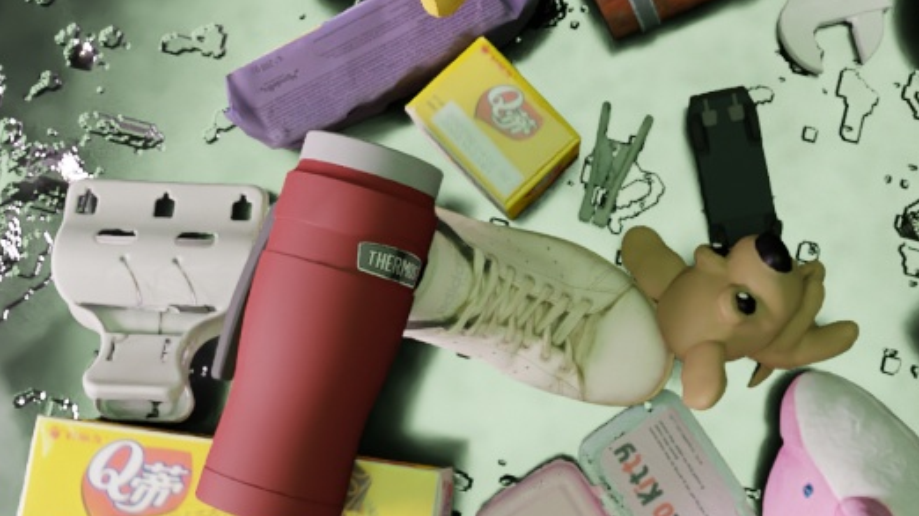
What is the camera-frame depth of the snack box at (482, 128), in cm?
94.5
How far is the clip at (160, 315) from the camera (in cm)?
97.0
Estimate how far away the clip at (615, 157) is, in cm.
98.1
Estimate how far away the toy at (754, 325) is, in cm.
92.2
